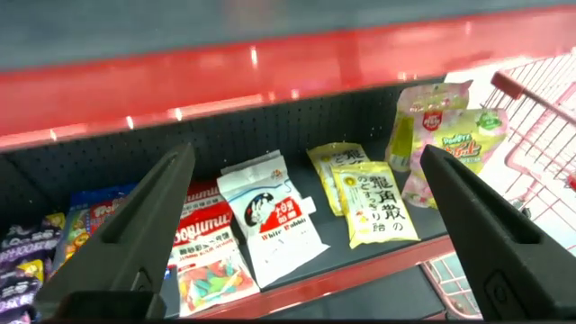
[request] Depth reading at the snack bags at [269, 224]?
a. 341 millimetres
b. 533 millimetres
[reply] b
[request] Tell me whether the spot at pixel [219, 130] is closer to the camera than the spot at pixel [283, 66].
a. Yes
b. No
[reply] b
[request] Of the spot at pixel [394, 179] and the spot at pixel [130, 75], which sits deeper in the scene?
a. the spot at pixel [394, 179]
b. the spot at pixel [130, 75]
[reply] a
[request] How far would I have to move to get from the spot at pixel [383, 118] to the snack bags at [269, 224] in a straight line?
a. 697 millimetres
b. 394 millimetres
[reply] b
